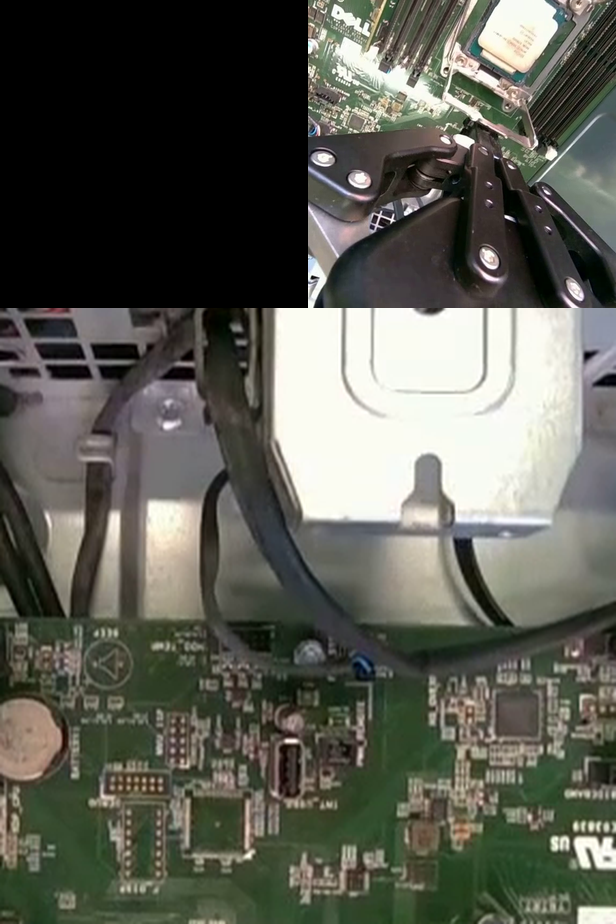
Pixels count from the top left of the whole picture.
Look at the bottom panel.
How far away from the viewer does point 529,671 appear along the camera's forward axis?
0.731 feet

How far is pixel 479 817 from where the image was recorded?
0.715 ft

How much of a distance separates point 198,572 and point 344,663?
0.046 m

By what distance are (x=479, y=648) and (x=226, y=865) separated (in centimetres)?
8.1

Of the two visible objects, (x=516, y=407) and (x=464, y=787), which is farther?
(x=464, y=787)

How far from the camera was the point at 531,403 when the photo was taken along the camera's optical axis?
5.54 inches

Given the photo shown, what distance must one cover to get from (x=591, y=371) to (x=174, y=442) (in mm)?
105

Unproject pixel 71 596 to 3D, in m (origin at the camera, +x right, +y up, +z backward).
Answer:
(-0.063, 0.005, -0.222)

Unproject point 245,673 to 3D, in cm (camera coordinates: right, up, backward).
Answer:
(-1.6, -1.5, -21.4)

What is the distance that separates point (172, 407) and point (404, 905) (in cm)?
14.2

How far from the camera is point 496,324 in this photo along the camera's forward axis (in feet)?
0.463

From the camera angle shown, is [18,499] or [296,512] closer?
[296,512]

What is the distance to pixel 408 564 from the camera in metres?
0.236

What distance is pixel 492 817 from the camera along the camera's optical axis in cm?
21.8

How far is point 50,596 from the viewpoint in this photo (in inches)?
8.65

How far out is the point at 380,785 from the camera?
0.707 ft

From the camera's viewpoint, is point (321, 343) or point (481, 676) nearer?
point (321, 343)
